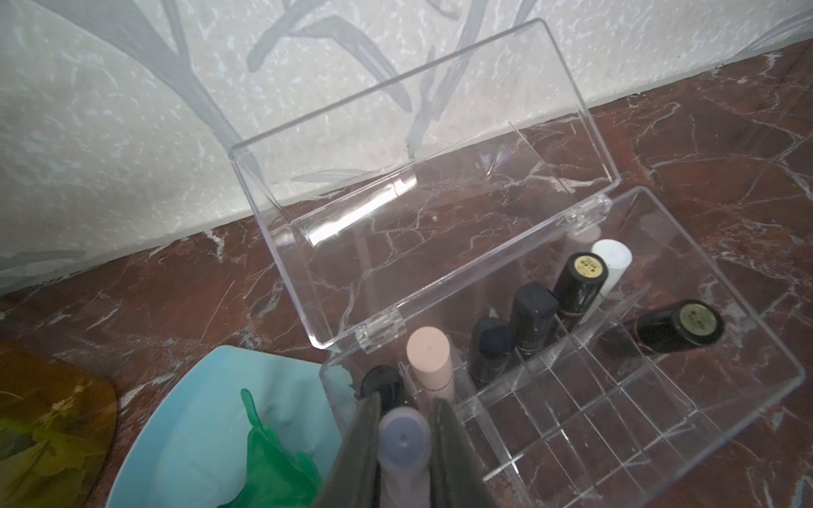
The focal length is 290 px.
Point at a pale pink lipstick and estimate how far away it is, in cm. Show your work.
Position in the image: (429, 360)
Opposite edges: (410, 366), (452, 361)
Apparent size = √((452 - 410)² + (366 - 361)²) = 42 px
True size ≈ 1.8 cm
Distance = focal length · true size / apparent size = 290 · 1.8 / 42 = 12.4 cm
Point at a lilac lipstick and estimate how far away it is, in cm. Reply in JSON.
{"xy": [403, 443], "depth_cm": 7.6}
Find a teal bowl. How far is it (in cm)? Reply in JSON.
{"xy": [198, 439], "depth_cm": 20.4}
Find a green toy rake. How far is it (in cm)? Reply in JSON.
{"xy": [268, 457], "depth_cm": 18.1}
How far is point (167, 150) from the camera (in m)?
0.313
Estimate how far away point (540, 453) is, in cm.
16.7
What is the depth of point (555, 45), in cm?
31.7
